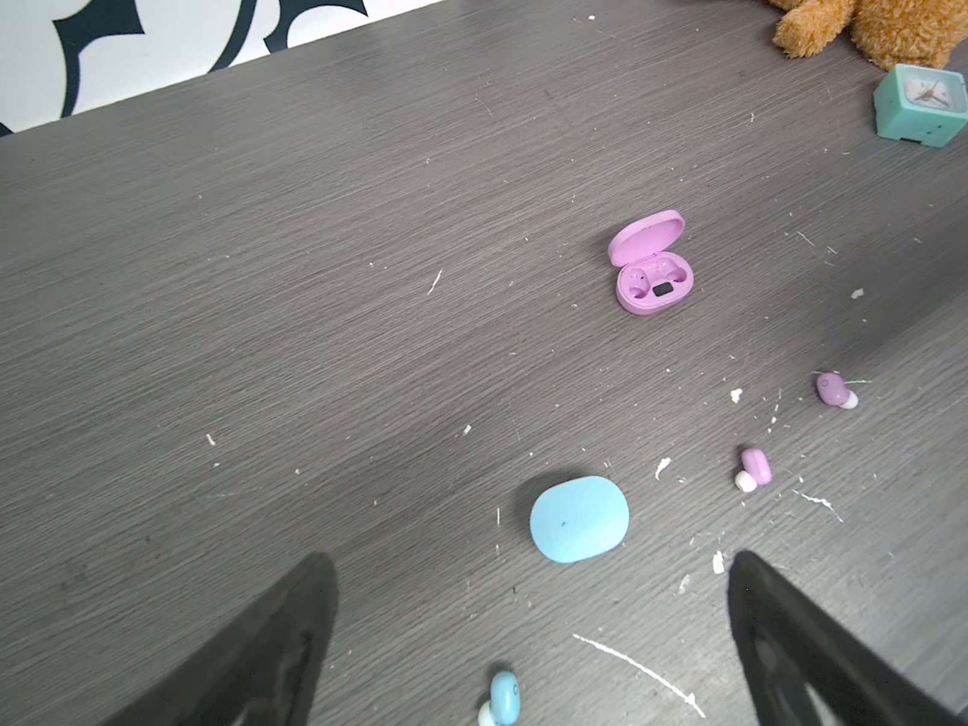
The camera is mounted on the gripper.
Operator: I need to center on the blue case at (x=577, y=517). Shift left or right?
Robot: Should be right.
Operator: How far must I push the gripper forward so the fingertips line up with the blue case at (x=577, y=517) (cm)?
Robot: Close to 10.6 centimeters.
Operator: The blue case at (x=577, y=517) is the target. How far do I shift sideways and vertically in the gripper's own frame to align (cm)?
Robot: You'd move 3.2 centimeters right and 9.9 centimeters down.
